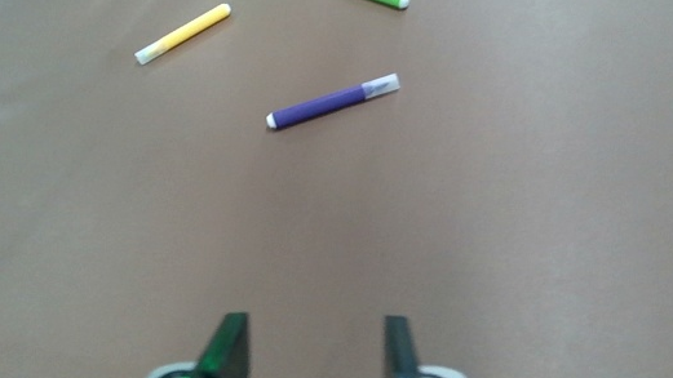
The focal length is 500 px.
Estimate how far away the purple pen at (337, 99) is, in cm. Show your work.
True span ≈ 13.4 cm
Opposite edges: (267, 123), (398, 80)
Span in the image = √((398 - 267)² + (123 - 80)²) = 138 px
Distance from the camera = focal length · true span / span in the image = 500 · 13.4 / 138 = 48.6 cm
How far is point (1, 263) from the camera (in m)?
0.43
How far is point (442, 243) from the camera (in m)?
0.37
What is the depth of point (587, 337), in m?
0.31
